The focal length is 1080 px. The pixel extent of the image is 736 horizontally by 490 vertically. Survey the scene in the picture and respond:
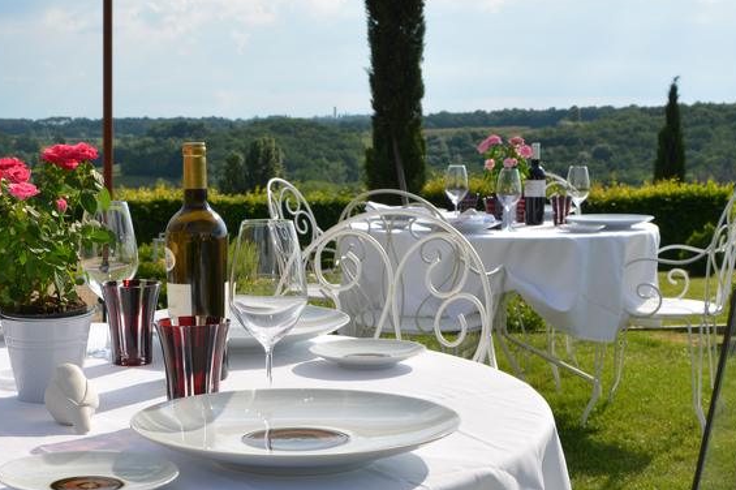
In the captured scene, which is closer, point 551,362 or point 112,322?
point 112,322

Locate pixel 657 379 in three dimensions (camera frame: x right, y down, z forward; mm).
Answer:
(1827, 875, 7244)

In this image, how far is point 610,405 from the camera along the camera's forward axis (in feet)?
21.3

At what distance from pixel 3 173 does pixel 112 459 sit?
0.57m

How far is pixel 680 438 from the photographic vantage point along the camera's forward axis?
5.84 metres

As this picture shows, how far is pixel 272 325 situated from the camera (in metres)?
1.86

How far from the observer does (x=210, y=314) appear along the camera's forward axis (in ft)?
6.80

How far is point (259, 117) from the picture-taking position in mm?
26946

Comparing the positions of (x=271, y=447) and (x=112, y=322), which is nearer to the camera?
(x=271, y=447)

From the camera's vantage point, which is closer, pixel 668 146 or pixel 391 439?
pixel 391 439

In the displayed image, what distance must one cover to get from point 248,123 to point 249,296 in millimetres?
25120

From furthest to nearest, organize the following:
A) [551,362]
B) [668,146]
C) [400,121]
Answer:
[668,146]
[400,121]
[551,362]

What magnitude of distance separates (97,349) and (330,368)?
56 cm

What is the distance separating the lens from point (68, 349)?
1.80 meters

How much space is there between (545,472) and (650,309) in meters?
4.27

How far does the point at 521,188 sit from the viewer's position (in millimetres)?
6364

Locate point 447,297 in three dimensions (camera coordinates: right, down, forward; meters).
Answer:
(0.22, 0.15, 3.16)

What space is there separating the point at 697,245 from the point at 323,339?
13.3m

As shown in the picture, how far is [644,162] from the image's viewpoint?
2757cm

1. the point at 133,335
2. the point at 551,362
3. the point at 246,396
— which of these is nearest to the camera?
the point at 246,396

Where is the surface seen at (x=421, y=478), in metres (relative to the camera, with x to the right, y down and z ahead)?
(0.07, 0.30, 1.41)

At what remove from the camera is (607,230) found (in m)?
6.16

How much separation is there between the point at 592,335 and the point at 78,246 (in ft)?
13.5
